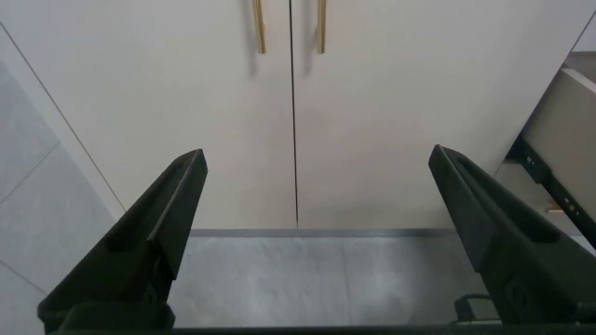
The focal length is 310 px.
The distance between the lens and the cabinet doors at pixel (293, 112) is 475 millimetres.
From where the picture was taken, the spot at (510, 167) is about 566 millimetres away.
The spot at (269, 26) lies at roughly 383 millimetres from the camera.
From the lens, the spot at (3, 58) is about 405 millimetres away.
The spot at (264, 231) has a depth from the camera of 762 millimetres.
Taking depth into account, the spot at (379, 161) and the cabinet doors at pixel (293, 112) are 186 millimetres apart.
